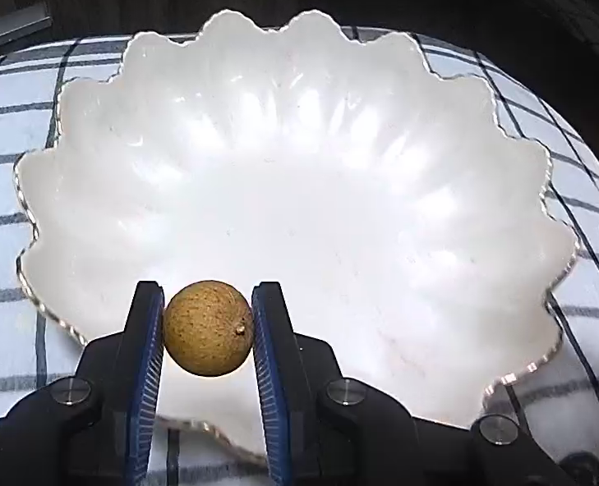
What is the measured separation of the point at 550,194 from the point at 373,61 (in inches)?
6.56

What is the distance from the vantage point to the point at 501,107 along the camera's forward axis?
1.299ft

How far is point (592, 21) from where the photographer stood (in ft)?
1.458

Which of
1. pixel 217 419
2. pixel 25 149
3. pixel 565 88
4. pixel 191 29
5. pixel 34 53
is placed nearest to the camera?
pixel 217 419

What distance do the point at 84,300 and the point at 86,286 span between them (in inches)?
0.45

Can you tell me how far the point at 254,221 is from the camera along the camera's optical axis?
29.5 cm

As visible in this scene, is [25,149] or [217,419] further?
[25,149]

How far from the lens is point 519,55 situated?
54.2 centimetres

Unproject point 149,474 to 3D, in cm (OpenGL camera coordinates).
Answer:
(-6.3, -10.8, -20.7)

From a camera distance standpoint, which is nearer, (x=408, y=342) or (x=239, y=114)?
(x=408, y=342)

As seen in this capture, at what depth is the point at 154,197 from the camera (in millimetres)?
288

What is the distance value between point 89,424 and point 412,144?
0.965 feet

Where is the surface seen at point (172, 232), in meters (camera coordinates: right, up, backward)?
(-0.072, 0.005, -0.280)

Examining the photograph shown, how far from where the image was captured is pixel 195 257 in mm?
273

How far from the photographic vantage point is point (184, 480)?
20.9cm

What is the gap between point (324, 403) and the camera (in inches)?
3.11

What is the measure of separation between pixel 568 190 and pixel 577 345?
0.428ft

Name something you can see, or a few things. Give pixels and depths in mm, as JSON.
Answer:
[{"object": "small brown longan", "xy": [208, 327], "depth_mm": 105}, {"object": "white scalloped bowl", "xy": [377, 136], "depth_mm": 336}]
